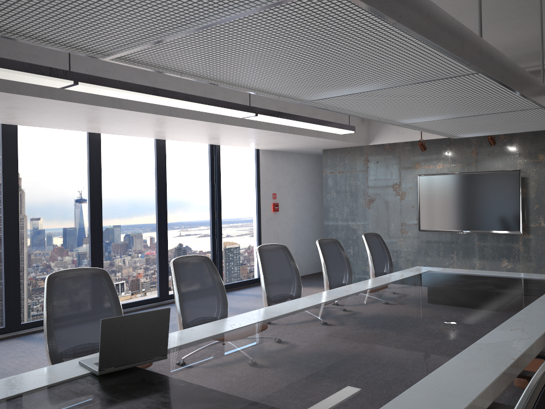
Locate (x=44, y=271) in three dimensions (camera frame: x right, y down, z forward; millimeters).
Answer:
(-2907, 858, 6728)

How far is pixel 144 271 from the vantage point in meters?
7.91

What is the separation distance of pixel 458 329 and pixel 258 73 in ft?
6.49

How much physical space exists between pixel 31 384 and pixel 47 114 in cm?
380

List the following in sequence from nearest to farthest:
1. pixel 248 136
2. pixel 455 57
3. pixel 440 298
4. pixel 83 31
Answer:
pixel 83 31
pixel 455 57
pixel 440 298
pixel 248 136

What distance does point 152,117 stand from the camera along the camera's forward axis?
5.90m

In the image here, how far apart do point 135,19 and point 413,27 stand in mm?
1176

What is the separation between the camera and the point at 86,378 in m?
2.51

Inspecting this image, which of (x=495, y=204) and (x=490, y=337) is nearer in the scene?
(x=490, y=337)

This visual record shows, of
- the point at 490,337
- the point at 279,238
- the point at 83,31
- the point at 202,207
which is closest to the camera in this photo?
the point at 83,31

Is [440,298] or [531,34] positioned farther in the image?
[531,34]

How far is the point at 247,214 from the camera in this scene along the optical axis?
9.64 m

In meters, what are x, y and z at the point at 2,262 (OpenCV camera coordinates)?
(-3.24, 0.69, 6.33)

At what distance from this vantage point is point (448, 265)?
8.48 m

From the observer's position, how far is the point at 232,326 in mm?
3445

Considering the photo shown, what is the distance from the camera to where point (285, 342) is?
3.03 metres

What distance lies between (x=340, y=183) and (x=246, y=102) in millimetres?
3471

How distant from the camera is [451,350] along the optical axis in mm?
2786

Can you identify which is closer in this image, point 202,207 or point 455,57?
point 455,57

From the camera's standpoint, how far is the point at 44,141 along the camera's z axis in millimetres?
6737

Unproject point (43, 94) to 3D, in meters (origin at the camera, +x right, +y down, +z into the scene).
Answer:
(-2.06, -0.99, 4.72)

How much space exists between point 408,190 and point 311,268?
3.15 m

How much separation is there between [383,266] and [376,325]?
9.24 feet
